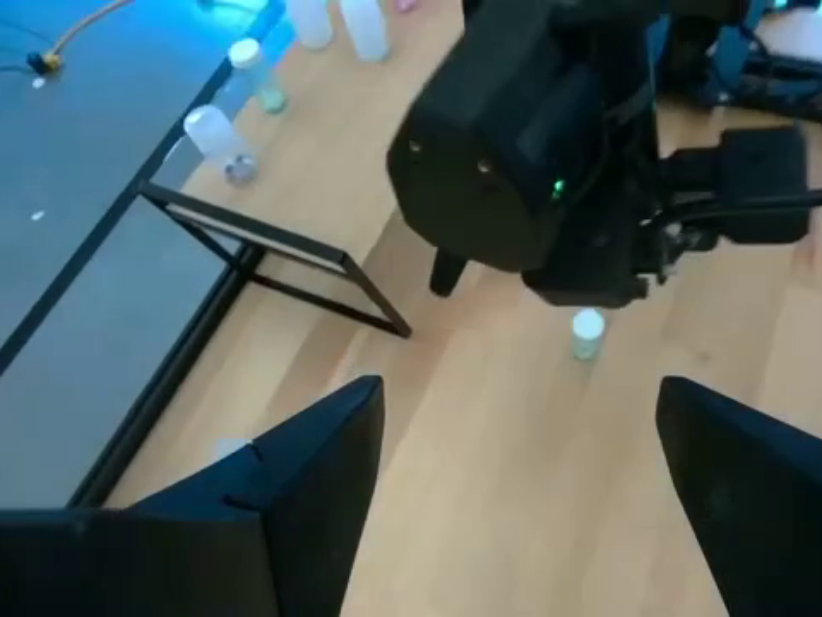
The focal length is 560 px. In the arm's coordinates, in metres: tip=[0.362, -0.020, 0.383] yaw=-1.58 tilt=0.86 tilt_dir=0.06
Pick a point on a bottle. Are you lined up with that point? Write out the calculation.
Bottle: pixel (589, 331)
Going straight down, the gripper lands at: (525, 569)
Error right in the image ≈ 0.063 m
Error up in the image ≈ 0.177 m
Image right, in the arm's axes = (cos(yaw), sin(yaw)) = (cos(-1.58), sin(-1.58)) = (-0.009, -1.000)
Image up, in the arm's axes = (-sin(yaw), cos(yaw)) = (1.000, -0.009)
Move = error right × image right + error up × image up = 0.063 × (-0.009, -1.000) + 0.177 × (1.000, -0.009) = (0.176, -0.065) m
Target = tip + move = (0.362, -0.020) + (0.176, -0.065) = (0.538, -0.085) m
Distance to move = √(0.176² + (-0.065)²) = 0.188 m
Lined up (within 0.02 m)? 0.188 ≥ 0.02, so no
